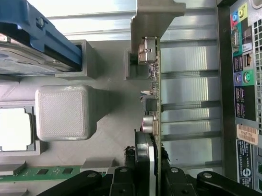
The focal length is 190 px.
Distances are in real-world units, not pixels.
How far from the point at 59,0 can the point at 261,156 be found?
0.308 meters

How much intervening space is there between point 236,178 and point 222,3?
21.0 cm

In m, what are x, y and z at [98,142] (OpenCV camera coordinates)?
(-0.041, 0.056, 0.238)

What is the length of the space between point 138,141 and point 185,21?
180 mm

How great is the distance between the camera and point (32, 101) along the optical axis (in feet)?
0.748

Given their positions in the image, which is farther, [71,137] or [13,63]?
[13,63]

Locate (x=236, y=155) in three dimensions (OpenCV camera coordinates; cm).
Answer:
(12.9, 7.1, 22.5)

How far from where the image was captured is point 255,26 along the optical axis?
0.178m

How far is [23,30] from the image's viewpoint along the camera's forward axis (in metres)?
0.097

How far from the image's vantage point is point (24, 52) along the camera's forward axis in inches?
4.57

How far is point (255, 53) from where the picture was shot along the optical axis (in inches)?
7.11

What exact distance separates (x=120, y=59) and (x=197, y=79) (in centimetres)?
10.2

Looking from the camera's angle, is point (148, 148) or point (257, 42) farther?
point (257, 42)

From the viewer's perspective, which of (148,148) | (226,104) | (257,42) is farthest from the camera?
(226,104)

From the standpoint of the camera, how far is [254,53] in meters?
0.182

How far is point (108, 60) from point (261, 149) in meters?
0.208

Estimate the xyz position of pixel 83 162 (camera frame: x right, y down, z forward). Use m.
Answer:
(-0.059, 0.081, 0.238)

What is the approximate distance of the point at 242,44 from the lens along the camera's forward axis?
199 millimetres

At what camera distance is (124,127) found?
0.780 feet

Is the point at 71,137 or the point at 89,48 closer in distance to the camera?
the point at 71,137

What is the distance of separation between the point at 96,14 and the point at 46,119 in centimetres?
18.5

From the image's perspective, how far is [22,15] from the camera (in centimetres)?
9.0

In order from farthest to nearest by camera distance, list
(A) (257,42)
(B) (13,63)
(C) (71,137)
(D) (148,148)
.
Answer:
(A) (257,42) → (B) (13,63) → (D) (148,148) → (C) (71,137)
